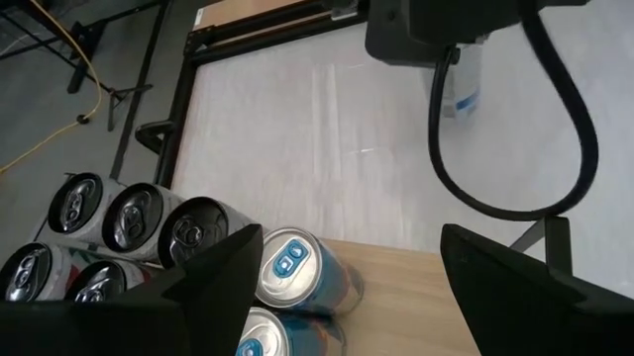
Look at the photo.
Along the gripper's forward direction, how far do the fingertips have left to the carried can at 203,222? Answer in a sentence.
Counting only the direction the gripper points, the carried can at 203,222 is ahead of the jaw tips by 9.3 cm.
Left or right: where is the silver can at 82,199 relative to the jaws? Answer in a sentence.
Horizontally, the silver can at 82,199 is offset from the gripper to the left.
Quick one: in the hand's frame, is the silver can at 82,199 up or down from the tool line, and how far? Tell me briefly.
Go 4.7 cm down.
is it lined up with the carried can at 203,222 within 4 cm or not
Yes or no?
No
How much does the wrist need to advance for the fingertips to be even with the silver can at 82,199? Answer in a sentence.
Along the gripper's pointing direction, the silver can at 82,199 lies ahead of the fingertips by 14.1 cm.
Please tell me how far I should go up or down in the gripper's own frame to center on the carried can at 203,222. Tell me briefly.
It's 4.2 cm down in the gripper's frame.
